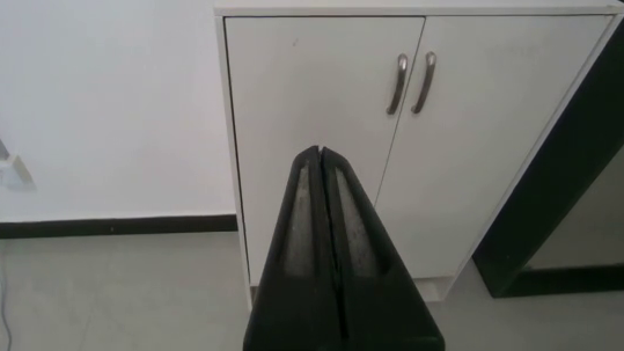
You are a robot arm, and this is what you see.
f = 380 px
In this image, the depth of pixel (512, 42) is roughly five hundred eighteen millimetres.
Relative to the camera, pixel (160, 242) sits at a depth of one thousand one hundred four millimetres.
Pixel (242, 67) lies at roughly four hundred seventy millimetres from the camera.
